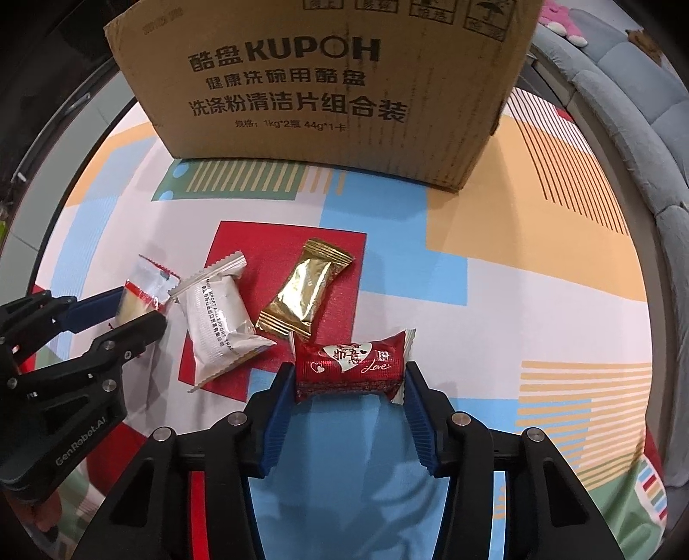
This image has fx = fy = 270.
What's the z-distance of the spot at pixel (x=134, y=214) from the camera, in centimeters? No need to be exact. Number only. 16
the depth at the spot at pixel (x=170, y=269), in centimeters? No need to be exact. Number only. 15
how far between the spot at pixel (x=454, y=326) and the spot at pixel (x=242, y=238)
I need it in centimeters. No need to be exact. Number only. 13
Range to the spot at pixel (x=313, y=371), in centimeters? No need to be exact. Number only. 10
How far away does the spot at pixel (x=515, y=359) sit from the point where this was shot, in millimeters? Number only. 128
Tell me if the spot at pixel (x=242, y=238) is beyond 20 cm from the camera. Nope.
